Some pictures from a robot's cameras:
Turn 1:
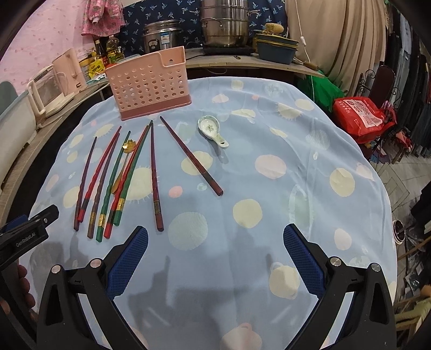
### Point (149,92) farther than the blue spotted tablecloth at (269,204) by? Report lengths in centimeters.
12.7

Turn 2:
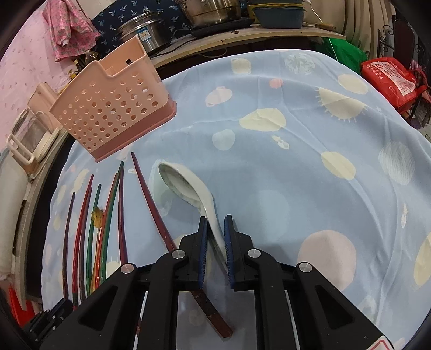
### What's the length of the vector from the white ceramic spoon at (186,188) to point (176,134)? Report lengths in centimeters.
8.3

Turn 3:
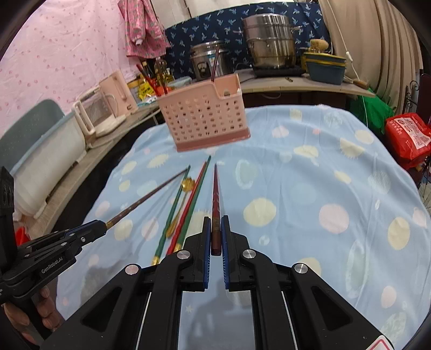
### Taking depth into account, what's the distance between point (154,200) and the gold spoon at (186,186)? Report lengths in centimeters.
7.0

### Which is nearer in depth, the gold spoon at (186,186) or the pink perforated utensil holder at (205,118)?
gold spoon

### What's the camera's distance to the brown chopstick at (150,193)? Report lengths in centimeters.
30.8

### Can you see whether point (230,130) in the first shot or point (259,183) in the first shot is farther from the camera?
point (230,130) in the first shot

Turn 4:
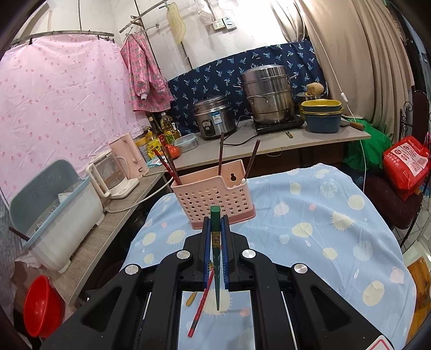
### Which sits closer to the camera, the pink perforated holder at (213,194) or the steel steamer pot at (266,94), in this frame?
pink perforated holder

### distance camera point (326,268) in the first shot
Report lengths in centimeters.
6.1

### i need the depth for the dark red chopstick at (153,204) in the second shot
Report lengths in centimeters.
15.7

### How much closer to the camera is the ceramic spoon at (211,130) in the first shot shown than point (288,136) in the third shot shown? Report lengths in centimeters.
5.0

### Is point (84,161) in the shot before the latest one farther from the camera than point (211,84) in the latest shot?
No.

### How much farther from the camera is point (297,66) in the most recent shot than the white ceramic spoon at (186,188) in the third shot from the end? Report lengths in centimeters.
71.4

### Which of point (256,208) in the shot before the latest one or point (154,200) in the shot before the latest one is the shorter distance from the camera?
point (256,208) in the shot before the latest one

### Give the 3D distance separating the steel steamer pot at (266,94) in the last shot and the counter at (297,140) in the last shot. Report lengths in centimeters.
28.0

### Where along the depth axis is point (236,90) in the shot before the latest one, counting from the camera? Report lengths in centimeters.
35.0

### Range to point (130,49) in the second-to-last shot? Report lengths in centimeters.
75.5

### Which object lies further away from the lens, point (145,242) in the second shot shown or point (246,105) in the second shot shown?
point (246,105) in the second shot shown

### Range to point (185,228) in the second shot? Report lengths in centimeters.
13.6

